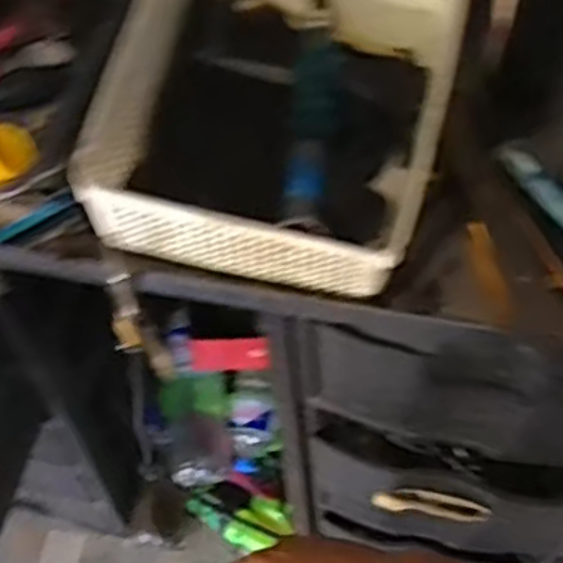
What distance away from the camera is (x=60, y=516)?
56.01 inches

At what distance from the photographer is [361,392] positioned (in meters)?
0.842

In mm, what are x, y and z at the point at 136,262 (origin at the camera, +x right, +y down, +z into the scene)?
(-114, -13, 703)

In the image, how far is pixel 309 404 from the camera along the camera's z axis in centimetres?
91.7

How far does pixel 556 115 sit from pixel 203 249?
1.137ft

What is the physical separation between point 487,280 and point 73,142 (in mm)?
329

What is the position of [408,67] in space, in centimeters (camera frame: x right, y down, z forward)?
(10.5, -17.3, 77.1)

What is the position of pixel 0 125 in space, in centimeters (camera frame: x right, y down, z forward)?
(-19.9, -10.7, 64.8)

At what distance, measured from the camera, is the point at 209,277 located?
2.294 ft

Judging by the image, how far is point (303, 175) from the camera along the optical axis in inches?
28.94

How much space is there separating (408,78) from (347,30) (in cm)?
9.9

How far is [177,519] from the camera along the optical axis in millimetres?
1417

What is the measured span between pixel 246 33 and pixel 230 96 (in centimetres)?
6.0

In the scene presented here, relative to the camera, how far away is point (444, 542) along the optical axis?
1.241 m

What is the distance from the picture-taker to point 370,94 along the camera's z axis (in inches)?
30.00

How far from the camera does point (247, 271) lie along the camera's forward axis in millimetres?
685
